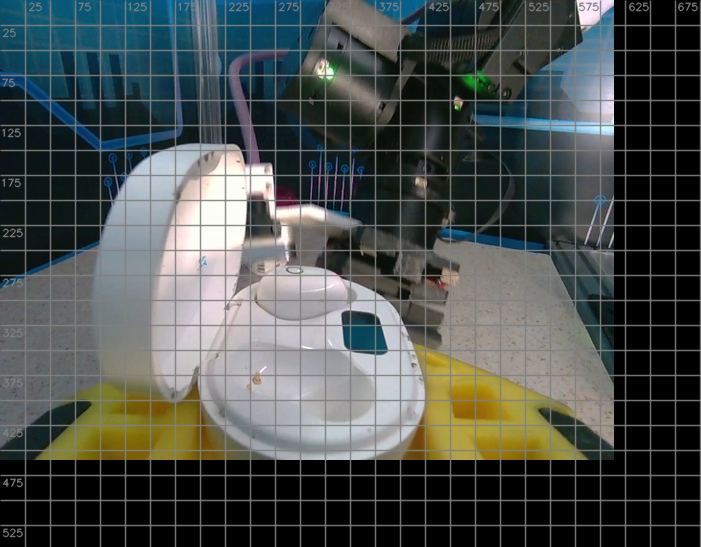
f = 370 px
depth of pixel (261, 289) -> Its depth is about 8.6 centimeters.
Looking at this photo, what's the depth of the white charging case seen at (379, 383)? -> I'd say 6.2 centimeters.
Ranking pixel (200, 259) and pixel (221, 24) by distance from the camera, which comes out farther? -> Pixel (221, 24) is further.
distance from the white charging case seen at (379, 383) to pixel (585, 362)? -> My estimate is 44.1 centimeters.
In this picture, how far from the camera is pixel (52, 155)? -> Estimated at 56.1 centimeters.
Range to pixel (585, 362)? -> Roughly 38.5 centimeters.
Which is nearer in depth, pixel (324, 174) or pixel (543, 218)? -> Pixel (543, 218) is closer.
